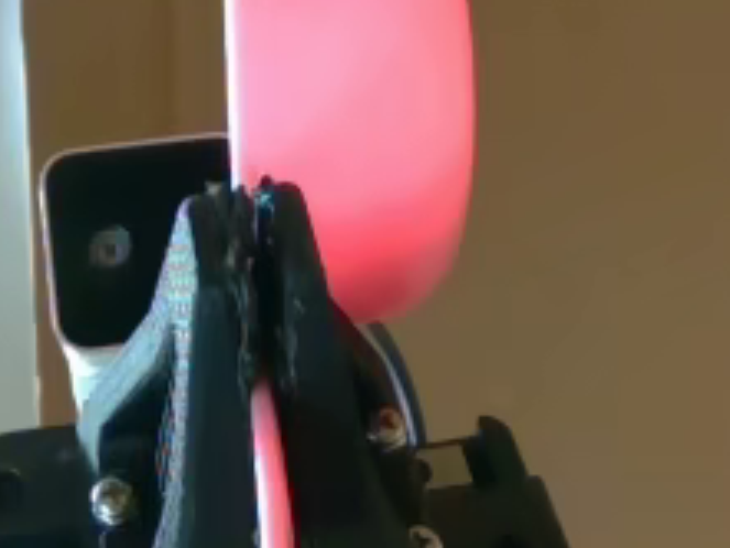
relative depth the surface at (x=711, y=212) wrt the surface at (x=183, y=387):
0.755 m
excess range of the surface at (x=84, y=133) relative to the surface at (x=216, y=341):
0.780 m
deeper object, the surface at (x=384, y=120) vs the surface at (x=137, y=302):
The surface at (x=137, y=302)
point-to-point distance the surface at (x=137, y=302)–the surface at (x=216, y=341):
0.088 m
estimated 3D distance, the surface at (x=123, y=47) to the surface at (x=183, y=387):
0.819 m
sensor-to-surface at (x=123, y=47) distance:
0.891 m
